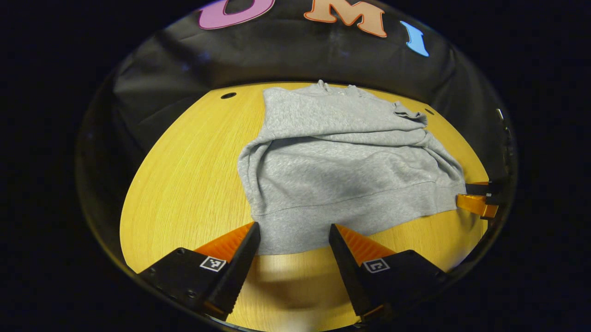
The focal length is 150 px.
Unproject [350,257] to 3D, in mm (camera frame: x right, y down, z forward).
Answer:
(35, 64, 72)

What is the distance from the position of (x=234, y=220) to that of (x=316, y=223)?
8.3 centimetres

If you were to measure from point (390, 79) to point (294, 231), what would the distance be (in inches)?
25.41

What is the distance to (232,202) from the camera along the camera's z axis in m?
0.15

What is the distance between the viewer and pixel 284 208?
0.451 feet

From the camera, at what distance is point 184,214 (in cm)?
13.3

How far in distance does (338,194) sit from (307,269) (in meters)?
0.09

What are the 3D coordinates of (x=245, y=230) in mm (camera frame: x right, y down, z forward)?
(-42, 59, 108)

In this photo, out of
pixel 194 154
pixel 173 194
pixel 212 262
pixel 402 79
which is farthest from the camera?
pixel 402 79

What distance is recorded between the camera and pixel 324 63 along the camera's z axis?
358 mm

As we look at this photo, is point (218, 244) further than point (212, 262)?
Yes

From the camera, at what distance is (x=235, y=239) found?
93 millimetres

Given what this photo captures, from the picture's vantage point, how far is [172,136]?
22.9 centimetres

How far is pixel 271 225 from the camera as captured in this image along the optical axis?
0.418 ft

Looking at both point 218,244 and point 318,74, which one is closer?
point 218,244

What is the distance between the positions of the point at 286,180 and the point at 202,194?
10.6 cm

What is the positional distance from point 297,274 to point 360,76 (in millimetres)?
608

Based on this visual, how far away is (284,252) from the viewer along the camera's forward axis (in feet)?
0.38

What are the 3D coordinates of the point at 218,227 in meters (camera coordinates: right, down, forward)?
(-0.081, 0.070, 0.128)

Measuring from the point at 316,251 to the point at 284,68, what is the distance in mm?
527

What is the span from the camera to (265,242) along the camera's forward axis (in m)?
0.12

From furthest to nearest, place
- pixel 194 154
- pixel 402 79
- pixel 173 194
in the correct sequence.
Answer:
pixel 402 79 → pixel 194 154 → pixel 173 194

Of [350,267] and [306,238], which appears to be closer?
[350,267]
